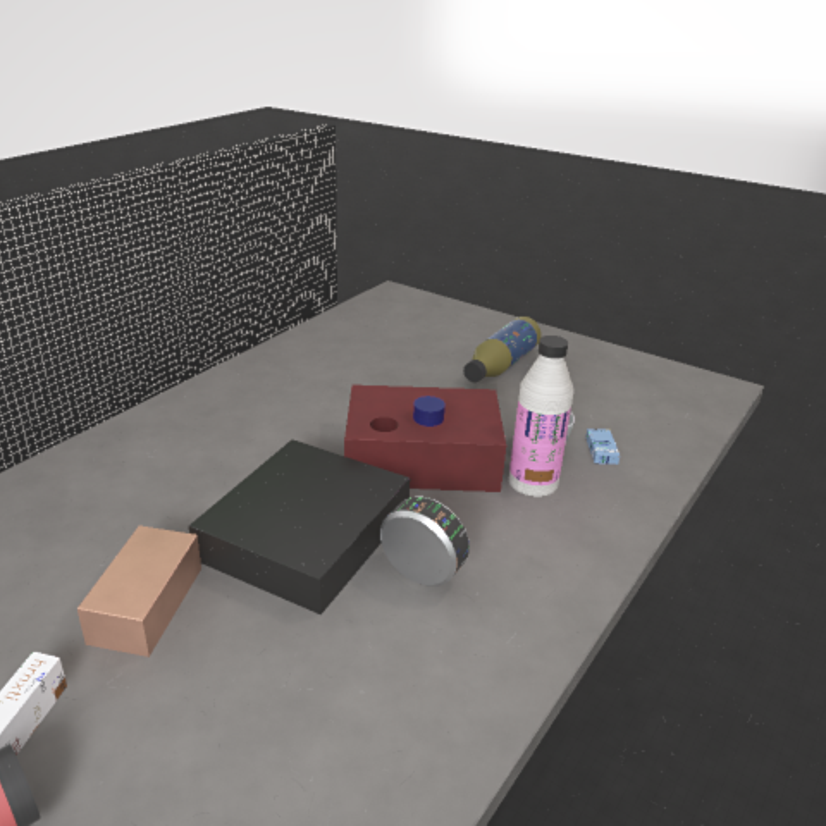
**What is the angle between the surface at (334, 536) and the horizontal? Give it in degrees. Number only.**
0

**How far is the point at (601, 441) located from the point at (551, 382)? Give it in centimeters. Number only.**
18.4

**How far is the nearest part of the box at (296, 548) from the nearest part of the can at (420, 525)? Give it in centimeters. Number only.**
1.4

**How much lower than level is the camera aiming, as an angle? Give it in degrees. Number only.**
31

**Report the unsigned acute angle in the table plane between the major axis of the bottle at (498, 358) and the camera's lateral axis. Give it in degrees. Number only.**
57

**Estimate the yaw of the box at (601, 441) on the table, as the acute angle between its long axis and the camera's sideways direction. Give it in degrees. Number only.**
90

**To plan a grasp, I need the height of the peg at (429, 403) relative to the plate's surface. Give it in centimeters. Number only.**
2.0

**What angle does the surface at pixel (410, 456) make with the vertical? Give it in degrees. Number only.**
0

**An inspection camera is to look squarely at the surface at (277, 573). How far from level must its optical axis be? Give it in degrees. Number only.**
1

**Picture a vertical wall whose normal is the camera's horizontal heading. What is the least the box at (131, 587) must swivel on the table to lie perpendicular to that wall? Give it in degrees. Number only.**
8

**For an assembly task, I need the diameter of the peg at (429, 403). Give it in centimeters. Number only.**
3.6

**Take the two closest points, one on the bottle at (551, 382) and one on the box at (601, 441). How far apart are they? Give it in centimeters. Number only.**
6.1

